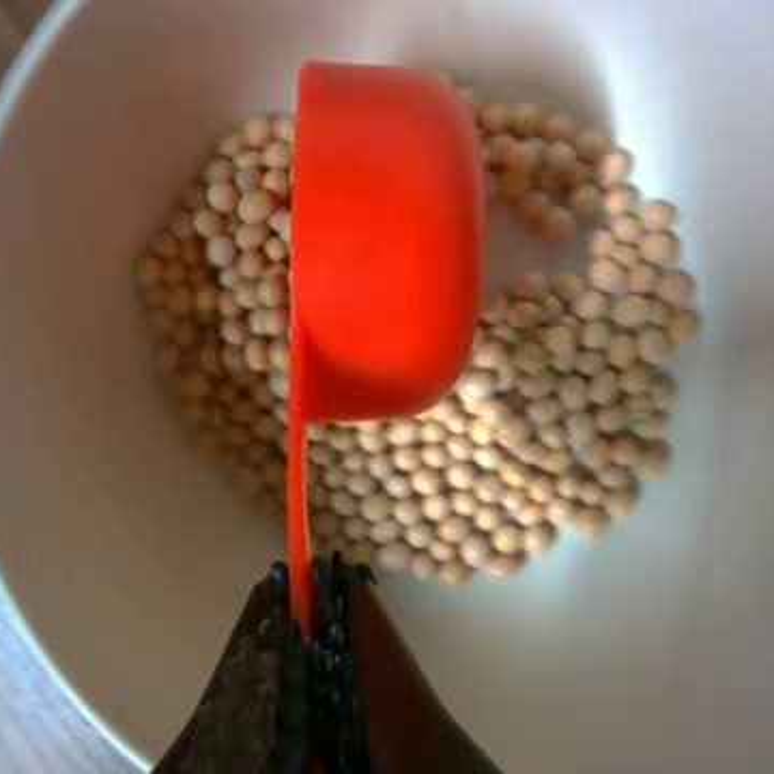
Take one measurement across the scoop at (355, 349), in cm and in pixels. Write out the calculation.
Actual span ≈ 2.7 cm
Edge pixels: (291, 349), (468, 351)
Span in pixels = √((468 - 291)² + (351 - 349)²) = 177 px
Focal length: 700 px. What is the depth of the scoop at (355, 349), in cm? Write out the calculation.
Distance = focal length × actual span / span in pixels = 700 × 2.7 / 177 = 10.7 cm
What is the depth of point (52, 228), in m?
0.124
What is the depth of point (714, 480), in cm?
14.8
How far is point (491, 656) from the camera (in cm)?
15.4
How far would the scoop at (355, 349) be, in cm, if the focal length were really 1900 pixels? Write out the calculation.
Distance = focal length × actual span / span in pixels = 1900 × 2.7 / 177 = 29.0 cm
